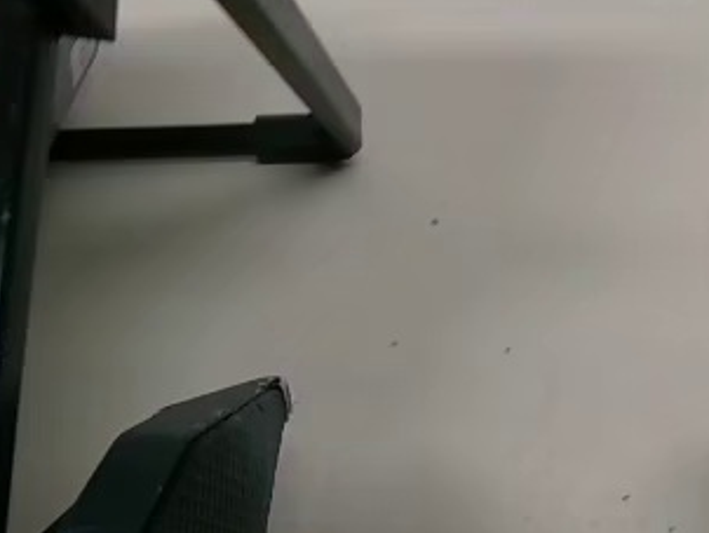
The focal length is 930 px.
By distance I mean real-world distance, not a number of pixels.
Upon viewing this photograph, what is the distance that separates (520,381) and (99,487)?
86 mm

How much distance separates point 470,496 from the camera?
0.434 feet

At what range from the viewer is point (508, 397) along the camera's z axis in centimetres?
14.4

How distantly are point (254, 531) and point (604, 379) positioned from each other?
0.074 m

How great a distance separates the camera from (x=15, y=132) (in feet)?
0.344

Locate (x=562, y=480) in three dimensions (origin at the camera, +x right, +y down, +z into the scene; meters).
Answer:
(0.031, 0.032, 0.132)

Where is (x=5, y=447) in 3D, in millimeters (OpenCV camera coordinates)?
(-34, 18, 95)

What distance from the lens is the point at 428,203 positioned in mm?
183

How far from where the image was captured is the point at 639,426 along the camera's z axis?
0.449 ft

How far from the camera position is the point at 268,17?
14.6cm

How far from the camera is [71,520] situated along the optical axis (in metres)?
0.072

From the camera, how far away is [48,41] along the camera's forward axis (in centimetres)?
11.1

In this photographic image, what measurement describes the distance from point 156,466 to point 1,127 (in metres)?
0.047

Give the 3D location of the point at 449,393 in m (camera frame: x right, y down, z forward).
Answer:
(0.015, 0.020, 0.147)

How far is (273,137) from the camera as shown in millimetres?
198
